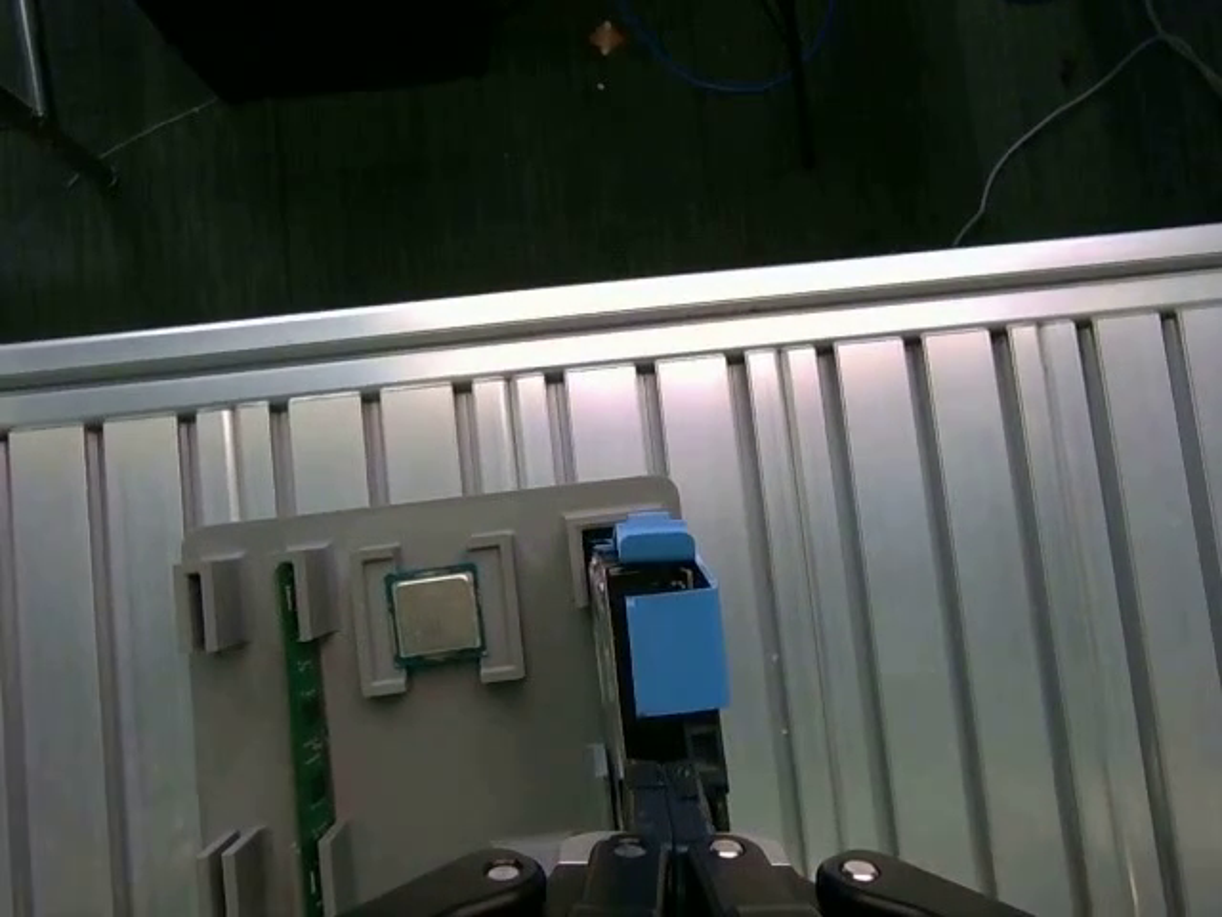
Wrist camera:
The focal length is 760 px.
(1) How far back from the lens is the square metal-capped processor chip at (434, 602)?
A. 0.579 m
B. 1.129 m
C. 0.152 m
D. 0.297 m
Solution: D
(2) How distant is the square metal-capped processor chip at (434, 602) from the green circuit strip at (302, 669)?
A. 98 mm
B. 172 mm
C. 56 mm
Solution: C
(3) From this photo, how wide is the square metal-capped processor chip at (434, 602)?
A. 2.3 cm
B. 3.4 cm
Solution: B
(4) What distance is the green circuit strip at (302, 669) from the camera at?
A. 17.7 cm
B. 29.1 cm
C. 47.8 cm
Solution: B
